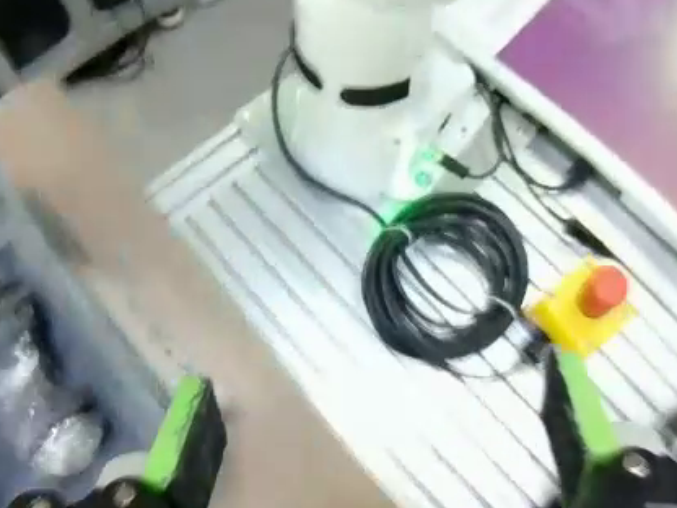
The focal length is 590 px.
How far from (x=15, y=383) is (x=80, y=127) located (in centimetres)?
24.2

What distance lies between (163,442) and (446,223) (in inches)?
18.59

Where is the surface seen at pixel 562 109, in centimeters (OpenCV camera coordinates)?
(23.5, -14.6, 57.3)

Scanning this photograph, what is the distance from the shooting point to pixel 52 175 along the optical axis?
452 millimetres

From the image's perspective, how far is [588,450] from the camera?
3.92 inches

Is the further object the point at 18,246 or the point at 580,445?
the point at 18,246

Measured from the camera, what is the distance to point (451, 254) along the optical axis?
1.837ft

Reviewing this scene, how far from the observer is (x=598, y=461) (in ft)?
0.31

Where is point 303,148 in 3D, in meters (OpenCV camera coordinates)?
(-0.033, -0.102, 0.567)

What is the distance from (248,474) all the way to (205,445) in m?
0.26

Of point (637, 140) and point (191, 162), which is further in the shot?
point (191, 162)

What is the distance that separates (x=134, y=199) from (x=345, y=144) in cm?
18.8

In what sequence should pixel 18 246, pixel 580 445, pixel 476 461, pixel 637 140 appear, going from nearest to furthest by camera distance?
pixel 580 445 → pixel 18 246 → pixel 476 461 → pixel 637 140

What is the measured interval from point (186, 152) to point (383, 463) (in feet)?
3.62

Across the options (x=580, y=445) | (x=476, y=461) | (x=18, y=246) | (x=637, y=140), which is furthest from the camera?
(x=637, y=140)

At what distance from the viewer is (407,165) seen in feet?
1.75

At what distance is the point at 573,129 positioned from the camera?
22.35 inches

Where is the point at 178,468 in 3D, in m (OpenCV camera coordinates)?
(-0.030, 0.042, 0.106)

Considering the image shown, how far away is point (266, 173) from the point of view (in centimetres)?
60.5

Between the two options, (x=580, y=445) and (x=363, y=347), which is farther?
(x=363, y=347)

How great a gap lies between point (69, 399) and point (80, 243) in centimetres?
12.5

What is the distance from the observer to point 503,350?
0.53 m

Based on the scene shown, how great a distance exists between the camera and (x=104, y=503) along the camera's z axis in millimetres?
94
